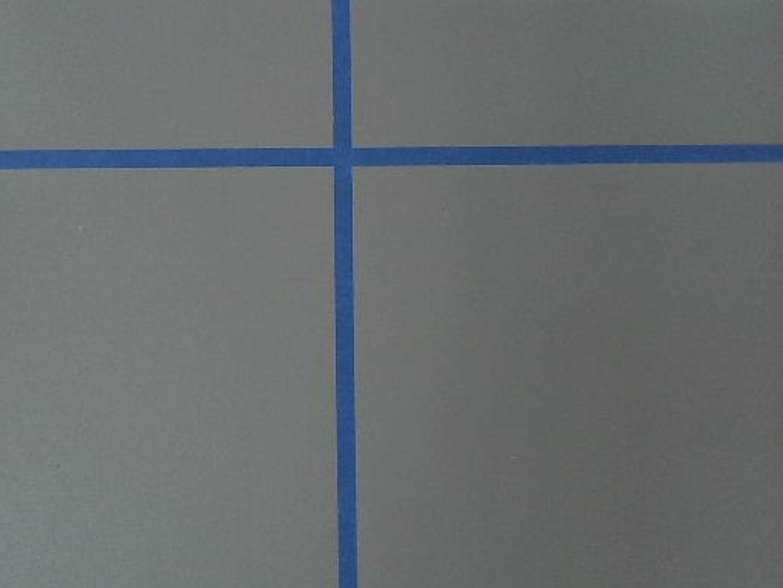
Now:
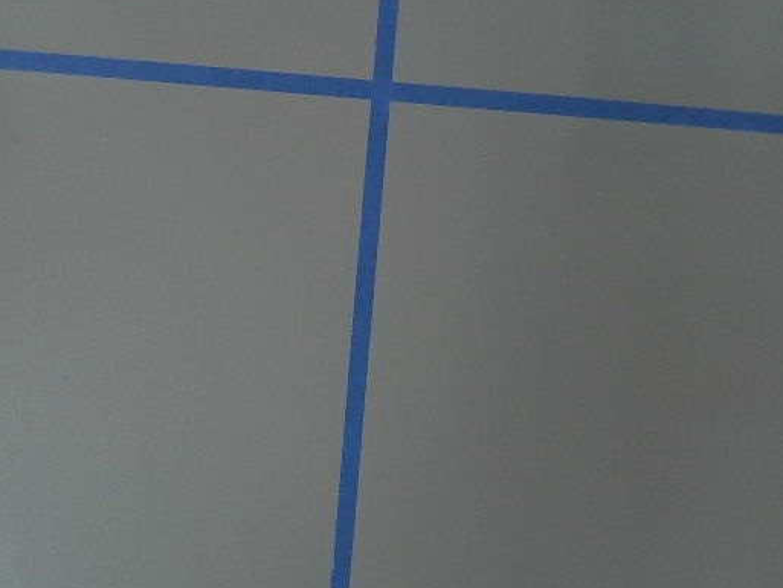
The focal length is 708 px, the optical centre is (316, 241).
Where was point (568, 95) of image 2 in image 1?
[522, 145]
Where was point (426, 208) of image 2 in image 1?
[397, 265]
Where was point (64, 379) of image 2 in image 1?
[57, 467]
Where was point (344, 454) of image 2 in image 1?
[340, 517]
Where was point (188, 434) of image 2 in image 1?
[183, 511]
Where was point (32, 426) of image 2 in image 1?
[28, 517]
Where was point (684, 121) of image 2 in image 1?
[636, 159]
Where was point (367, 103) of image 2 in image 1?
[330, 170]
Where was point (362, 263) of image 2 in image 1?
[340, 324]
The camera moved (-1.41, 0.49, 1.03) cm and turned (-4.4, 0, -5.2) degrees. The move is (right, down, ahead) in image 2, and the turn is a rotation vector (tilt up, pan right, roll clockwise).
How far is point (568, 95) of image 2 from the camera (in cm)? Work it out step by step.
Same point in image 1: (522, 145)
Lens distortion: small
With the camera's turn undone = (522, 145) rotated by (4.4, 0, 5.2) degrees = (535, 108)
Shift in x = 535 − 568 = -33 px
Pixels from centre = 535 − 316 = 219 px
Depth = (focal length × move right − pixels from centre × move ahead) ÷ shift = (708 × (-1.41) − 219 × 1.03) ÷ (-33) = (-998.28 − 225.57) ÷ (-33) = -1223.85 ÷ (-33) = 37.1 cm
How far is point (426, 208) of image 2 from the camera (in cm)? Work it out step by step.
Same point in image 1: (397, 265)
Lens distortion: small
With the camera's turn undone = (397, 265) rotated by (4.4, 0, 5.2) degrees = (397, 218)
Shift in x = 397 − 426 = -29 px
Pixels from centre = 397 − 316 = 81 px
Depth = (focal length × move right − pixels from centre × move ahead) ÷ shift = (708 × (-1.41) − 81 × 1.03) ÷ (-29) = (-998.28 − 83.43) ÷ (-29) = -1081.71 ÷ (-29) = 37.3 cm
